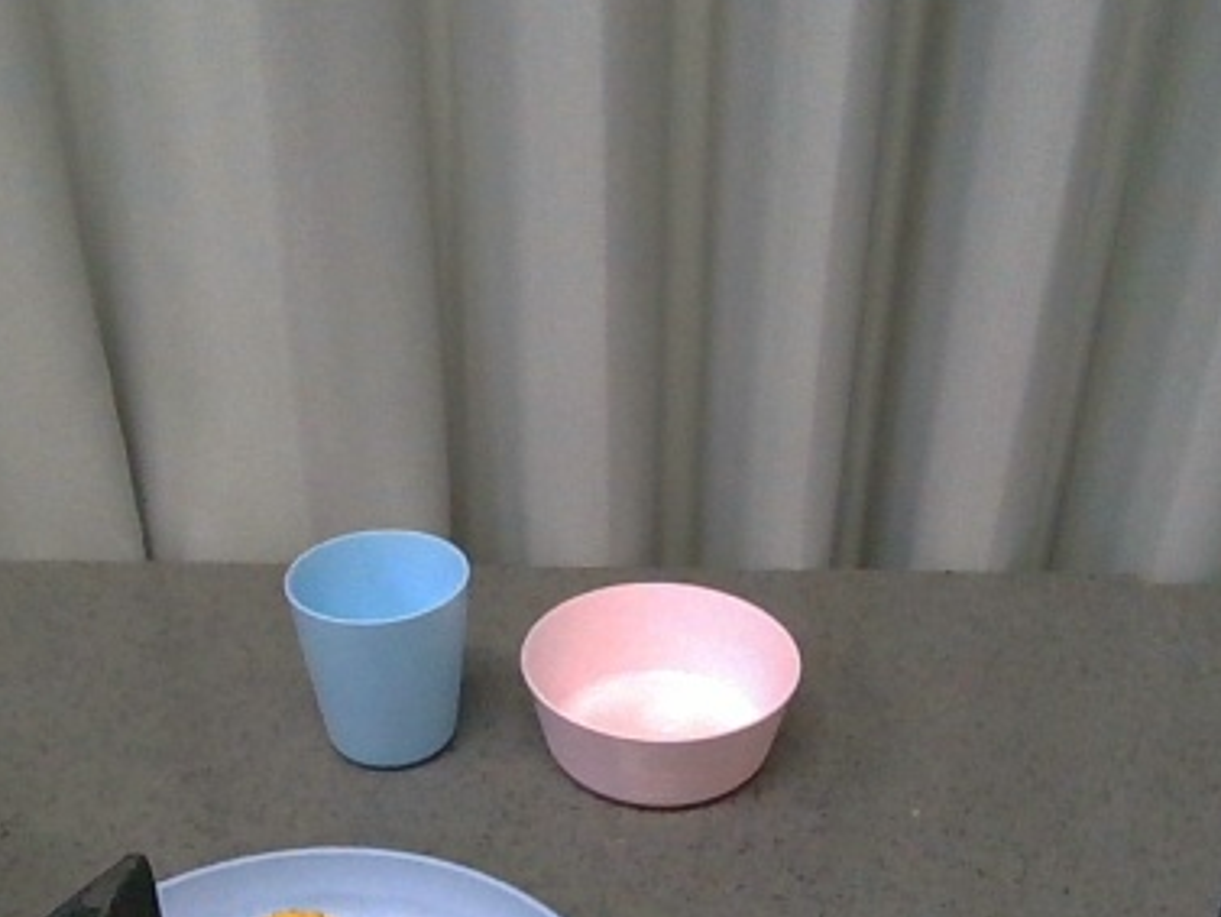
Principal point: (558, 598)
Q1. xyz of the pale blue cup relative to the camera, in millimetres, axes x right, y down, z forward.
A1. (-75, 47, 541)

